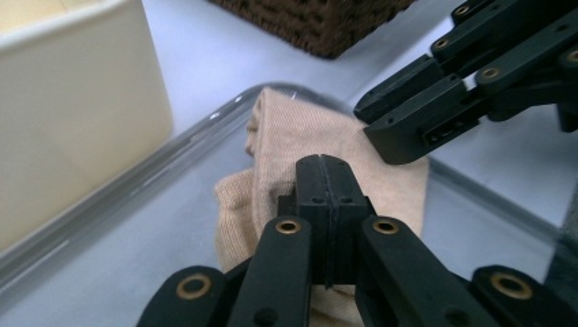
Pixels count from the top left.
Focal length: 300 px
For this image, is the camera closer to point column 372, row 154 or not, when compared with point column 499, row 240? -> yes
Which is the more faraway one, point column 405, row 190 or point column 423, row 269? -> point column 405, row 190
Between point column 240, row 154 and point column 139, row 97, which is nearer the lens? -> point column 139, row 97
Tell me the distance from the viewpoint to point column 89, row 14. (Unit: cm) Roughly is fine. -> 9 cm
